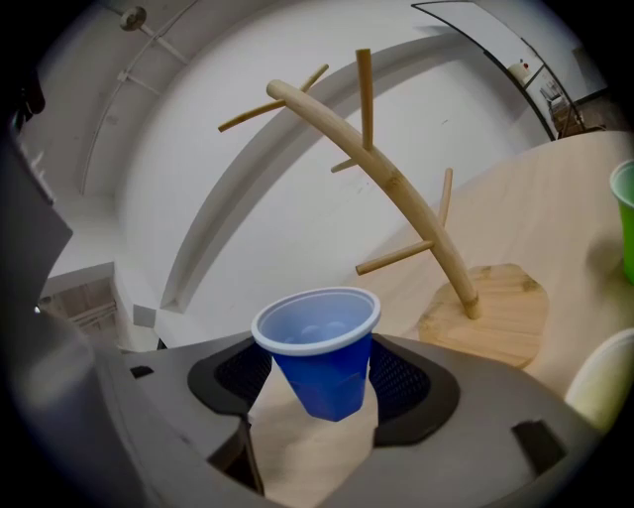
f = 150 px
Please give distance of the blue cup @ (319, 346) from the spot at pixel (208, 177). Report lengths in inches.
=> 34.0 in
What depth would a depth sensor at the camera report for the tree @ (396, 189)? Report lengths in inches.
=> 4.0 in
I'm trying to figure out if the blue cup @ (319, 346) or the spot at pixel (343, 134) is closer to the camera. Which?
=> The blue cup @ (319, 346)
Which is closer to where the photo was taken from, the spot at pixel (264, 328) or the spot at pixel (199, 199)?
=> The spot at pixel (264, 328)
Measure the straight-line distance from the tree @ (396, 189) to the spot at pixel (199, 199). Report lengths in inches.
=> 33.9 in
